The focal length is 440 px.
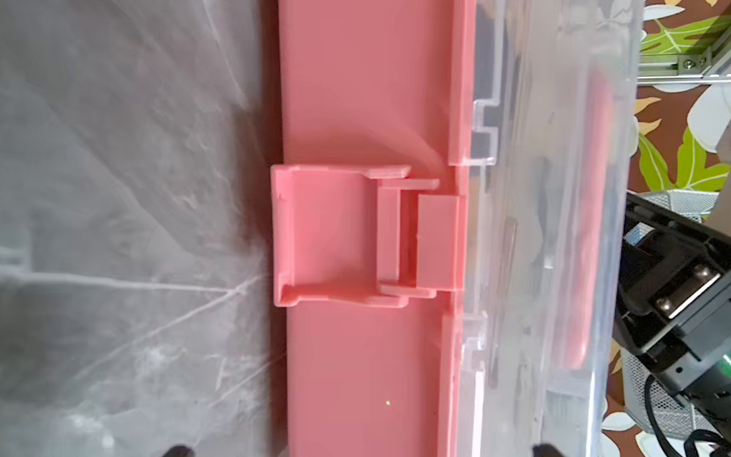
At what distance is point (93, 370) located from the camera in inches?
4.42

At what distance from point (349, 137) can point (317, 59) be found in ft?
0.089

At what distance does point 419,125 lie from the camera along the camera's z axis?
14.6 centimetres

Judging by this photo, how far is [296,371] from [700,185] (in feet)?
2.306

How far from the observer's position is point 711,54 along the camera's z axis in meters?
0.618

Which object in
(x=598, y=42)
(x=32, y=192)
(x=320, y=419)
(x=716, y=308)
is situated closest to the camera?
(x=32, y=192)

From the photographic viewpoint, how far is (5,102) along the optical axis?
88mm

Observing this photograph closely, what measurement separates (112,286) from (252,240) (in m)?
0.068

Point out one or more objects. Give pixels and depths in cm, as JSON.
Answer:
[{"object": "pink latch", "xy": [332, 234], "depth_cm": 16.1}]

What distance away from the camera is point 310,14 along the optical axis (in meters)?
0.150

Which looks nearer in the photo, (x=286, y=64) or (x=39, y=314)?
(x=39, y=314)

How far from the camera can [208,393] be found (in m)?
0.159

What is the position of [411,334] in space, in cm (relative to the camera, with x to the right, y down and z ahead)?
(1.7, 3.6, 16.3)

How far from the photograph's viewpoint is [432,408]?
167 millimetres

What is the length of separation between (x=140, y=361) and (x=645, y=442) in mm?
709

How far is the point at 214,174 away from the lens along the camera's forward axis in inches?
6.07

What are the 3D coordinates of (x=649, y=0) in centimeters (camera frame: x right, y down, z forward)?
(34.3, -25.7, 53.7)
